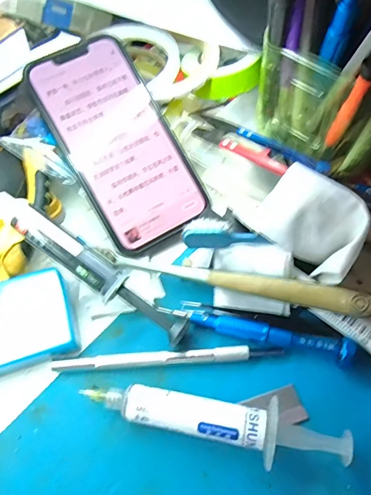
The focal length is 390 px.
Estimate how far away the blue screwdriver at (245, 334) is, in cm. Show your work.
Edge pixels: (158, 308), (356, 353)
True span across the view ≈ 11.8 cm
Span in the image = sqrt((356 - 158)^2 + (353 - 308)^2) = 203 px
Depth = focal length * true span / span in the image = 390 * 11.8 / 203 = 22.7 cm
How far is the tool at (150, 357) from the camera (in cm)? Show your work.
Edge pixels: (51, 367), (249, 353)
True span across the view ≈ 11.3 cm
Span in the image = sqrt((249 - 51)^2 + (367 - 353)^2) = 198 px
Depth = focal length * true span / span in the image = 390 * 11.3 / 198 = 22.3 cm
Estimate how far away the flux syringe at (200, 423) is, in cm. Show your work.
Edge pixels: (81, 390), (352, 459)
True span across the view ≈ 14.3 cm
Span in the image = sqrt((352 - 81)^2 + (459 - 390)^2) = 280 px
Depth = focal length * true span / span in the image = 390 * 14.3 / 280 = 19.9 cm
